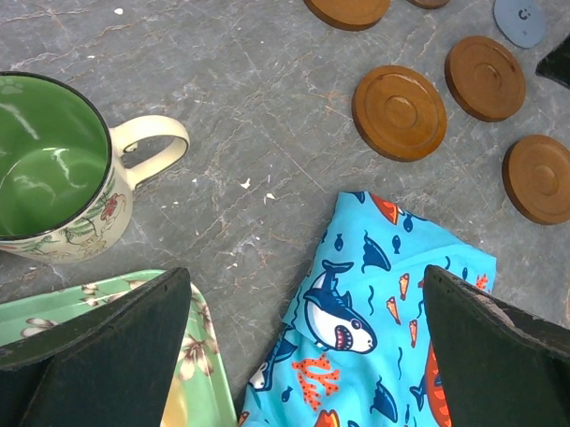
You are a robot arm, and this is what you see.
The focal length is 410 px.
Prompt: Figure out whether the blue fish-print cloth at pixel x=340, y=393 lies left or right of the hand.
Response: right

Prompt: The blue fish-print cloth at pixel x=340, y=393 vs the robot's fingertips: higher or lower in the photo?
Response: In the photo, the blue fish-print cloth at pixel x=340, y=393 appears lower than the robot's fingertips.

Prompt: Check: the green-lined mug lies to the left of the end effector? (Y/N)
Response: Y

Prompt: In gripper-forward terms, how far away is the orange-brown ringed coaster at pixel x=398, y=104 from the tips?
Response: Around 29.9 cm forward.

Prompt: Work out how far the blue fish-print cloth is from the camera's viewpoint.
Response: Estimated at 32.9 cm.

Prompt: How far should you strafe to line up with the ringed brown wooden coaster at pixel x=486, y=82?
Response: That's 21.7 cm to the right.

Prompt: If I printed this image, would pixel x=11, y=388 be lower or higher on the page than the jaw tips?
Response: In the image, pixel x=11, y=388 appears lower than the jaw tips.

